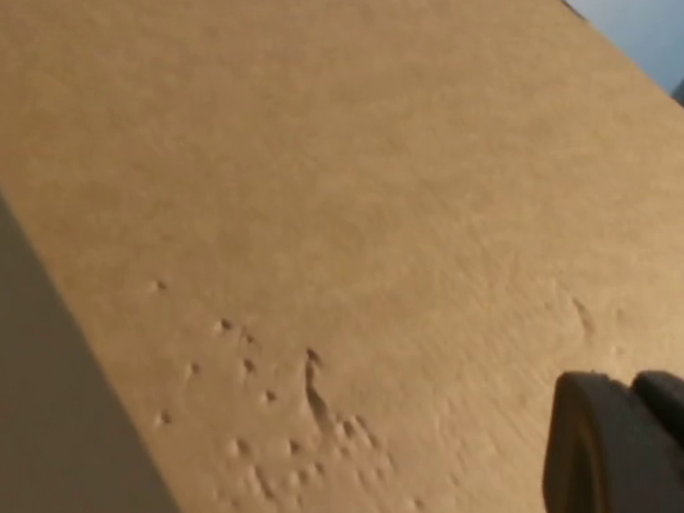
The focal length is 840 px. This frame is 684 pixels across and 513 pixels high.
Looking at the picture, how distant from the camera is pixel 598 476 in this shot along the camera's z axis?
0.301 feet

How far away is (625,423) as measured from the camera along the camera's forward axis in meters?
0.10

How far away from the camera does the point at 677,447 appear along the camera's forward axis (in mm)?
95

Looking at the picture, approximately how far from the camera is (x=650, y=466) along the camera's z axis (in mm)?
90

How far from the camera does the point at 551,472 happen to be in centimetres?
11.9
